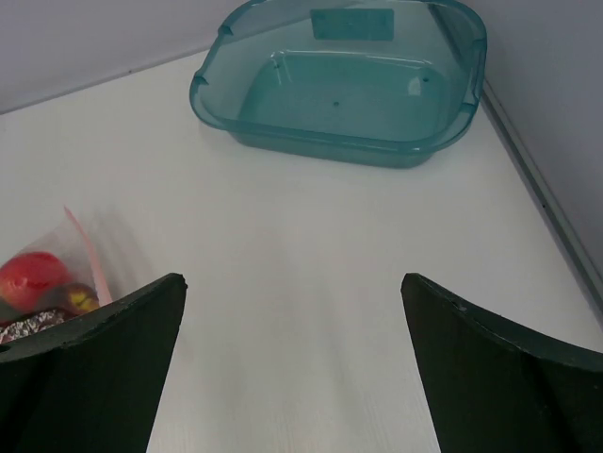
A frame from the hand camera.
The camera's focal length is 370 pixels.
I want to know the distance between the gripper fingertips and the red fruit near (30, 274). 43.9 centimetres
